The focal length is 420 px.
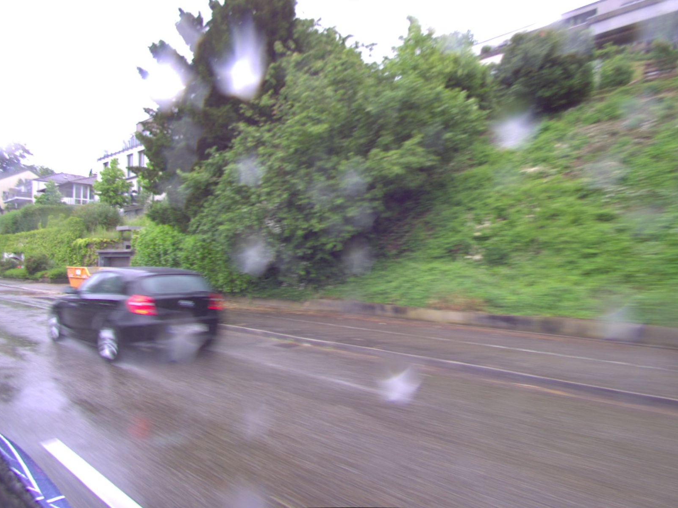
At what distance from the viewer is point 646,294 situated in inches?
328

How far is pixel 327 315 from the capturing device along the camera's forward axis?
11.8 metres

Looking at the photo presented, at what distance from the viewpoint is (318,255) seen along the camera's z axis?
11985 millimetres

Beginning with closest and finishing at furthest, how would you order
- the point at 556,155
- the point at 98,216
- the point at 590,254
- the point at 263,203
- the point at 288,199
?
the point at 590,254 → the point at 288,199 → the point at 263,203 → the point at 556,155 → the point at 98,216

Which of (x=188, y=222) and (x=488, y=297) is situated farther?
(x=188, y=222)

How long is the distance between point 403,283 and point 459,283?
5.43 feet

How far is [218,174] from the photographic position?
1552 cm

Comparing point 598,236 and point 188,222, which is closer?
point 598,236

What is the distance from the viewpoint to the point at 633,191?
1140 centimetres

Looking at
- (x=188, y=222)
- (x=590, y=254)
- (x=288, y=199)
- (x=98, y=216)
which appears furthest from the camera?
(x=98, y=216)

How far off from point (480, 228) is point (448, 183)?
388 cm

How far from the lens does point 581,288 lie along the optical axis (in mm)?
8440

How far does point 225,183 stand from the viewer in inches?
516

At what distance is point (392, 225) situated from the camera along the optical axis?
53.3 feet

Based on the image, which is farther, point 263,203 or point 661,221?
point 263,203

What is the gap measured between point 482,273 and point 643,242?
12.4 feet

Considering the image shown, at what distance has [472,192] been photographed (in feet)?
50.0

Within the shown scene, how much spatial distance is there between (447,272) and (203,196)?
9.93 m

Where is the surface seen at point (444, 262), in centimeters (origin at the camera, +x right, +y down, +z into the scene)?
(314, 24, 1247)

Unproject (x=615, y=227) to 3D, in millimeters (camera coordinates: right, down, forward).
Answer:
(6824, -642, 10179)

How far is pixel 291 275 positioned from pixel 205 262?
12.4 ft

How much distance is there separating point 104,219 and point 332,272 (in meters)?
27.4

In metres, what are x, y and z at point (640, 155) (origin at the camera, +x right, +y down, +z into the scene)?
(9.11, -2.90, 12.43)
